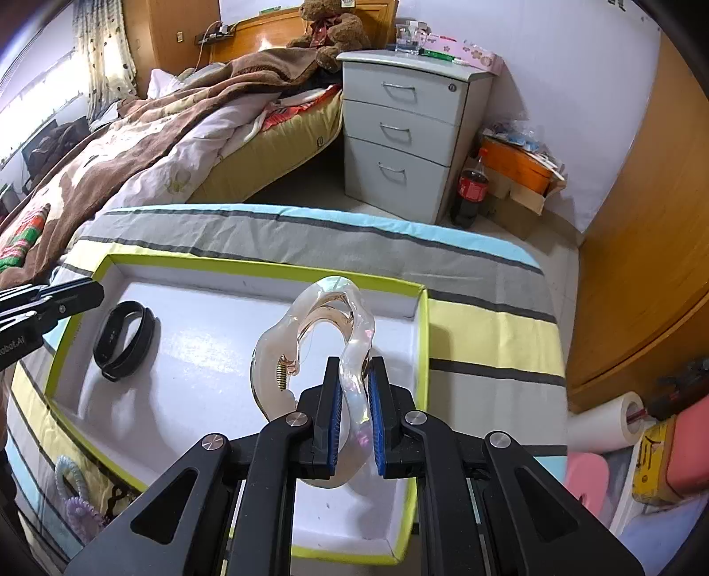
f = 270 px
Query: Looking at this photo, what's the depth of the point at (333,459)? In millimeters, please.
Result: 63 mm.
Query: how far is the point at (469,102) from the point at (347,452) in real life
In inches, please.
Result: 32.7 in.
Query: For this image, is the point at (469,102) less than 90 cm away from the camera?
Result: Yes.
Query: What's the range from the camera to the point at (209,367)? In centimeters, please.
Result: 15.6 cm.
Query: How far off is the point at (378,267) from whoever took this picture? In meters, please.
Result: 0.203 m.
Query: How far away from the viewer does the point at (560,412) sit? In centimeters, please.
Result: 13.6 cm.
